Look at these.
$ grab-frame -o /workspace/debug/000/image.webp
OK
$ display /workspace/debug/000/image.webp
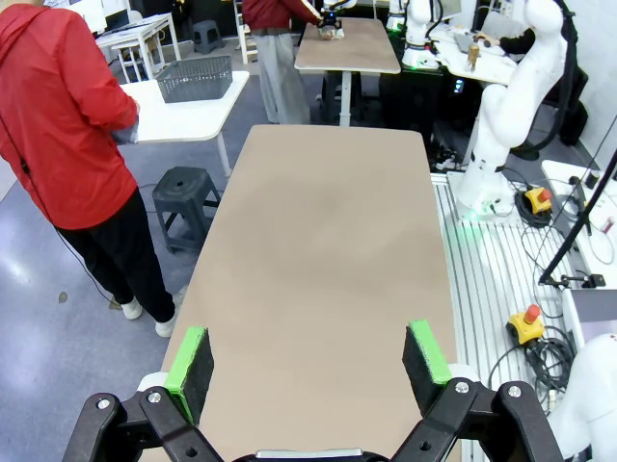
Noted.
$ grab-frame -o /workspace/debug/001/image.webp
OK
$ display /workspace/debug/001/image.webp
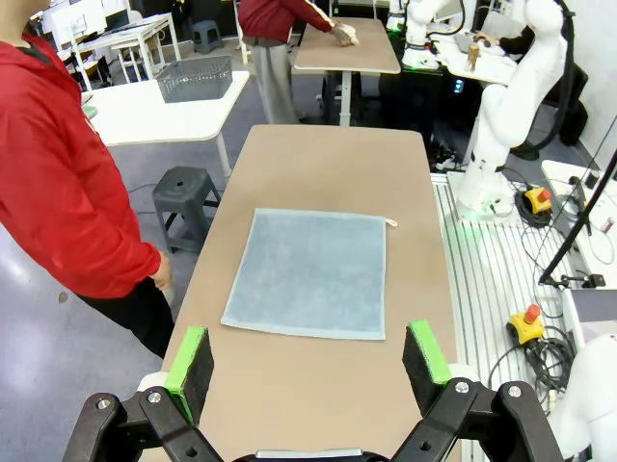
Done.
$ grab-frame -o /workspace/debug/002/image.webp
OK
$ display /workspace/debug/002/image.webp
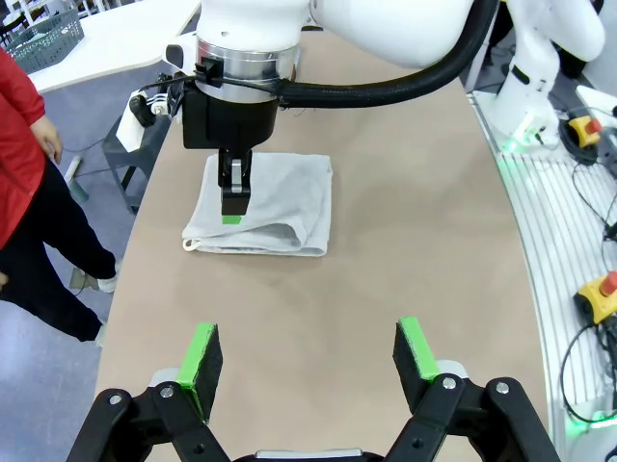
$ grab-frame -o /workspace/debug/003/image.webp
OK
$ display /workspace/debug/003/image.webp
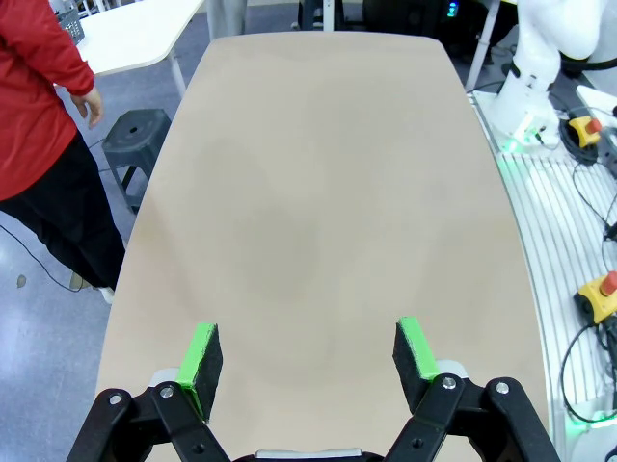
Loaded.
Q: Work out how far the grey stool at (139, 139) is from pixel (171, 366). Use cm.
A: ~114cm
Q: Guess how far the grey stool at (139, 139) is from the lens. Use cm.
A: ~125cm
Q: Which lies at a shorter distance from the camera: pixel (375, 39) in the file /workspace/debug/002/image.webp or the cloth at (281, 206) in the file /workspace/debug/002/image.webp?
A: pixel (375, 39) in the file /workspace/debug/002/image.webp
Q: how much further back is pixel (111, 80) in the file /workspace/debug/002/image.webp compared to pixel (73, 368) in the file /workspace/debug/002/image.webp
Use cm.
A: ~107cm
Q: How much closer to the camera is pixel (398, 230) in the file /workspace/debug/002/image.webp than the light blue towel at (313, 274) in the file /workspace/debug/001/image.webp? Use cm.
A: 30cm
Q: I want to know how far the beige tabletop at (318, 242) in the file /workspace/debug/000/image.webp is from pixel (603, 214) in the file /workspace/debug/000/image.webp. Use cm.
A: ~113cm
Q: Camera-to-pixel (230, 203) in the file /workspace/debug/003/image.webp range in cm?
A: ~51cm
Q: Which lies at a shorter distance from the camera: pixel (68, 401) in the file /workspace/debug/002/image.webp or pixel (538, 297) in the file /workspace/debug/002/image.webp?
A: pixel (538, 297) in the file /workspace/debug/002/image.webp
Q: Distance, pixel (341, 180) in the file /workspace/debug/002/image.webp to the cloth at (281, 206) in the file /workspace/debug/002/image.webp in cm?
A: ~10cm
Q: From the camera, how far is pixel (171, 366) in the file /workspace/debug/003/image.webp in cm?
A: ~39cm
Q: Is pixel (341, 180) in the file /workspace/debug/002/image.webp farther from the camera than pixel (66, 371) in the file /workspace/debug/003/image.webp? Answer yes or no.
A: no
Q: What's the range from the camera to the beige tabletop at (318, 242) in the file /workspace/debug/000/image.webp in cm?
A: ~84cm
